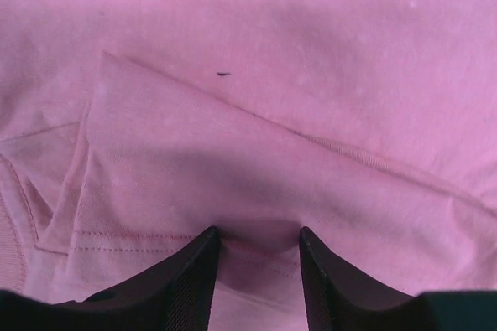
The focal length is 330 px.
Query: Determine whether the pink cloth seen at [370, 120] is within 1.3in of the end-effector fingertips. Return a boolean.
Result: false
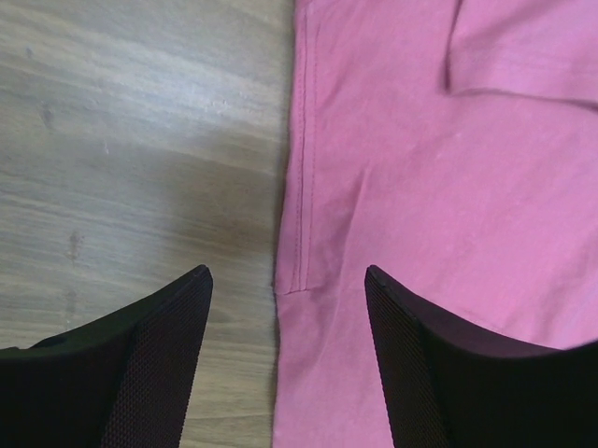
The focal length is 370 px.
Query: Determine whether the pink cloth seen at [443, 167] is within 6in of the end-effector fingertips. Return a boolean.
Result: true
